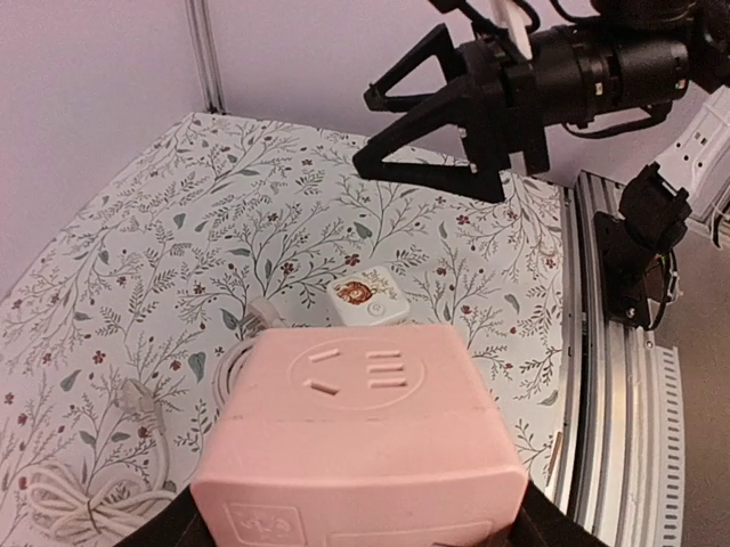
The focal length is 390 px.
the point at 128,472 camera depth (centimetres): 28.2
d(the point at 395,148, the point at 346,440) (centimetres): 15.4
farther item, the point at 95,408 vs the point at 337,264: point at 337,264
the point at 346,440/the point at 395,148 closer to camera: point at 346,440
